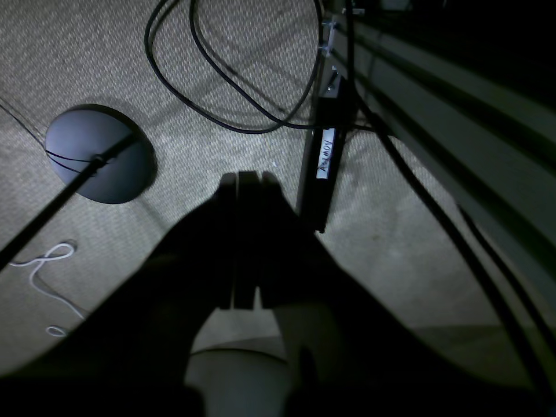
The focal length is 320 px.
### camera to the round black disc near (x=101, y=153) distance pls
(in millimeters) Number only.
690

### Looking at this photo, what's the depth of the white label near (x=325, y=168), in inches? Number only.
27.6

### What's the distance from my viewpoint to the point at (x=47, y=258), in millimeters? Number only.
939

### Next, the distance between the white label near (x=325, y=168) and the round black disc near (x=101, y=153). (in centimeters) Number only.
51.0

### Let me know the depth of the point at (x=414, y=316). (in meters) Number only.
1.005

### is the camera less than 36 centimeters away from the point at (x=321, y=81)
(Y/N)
N

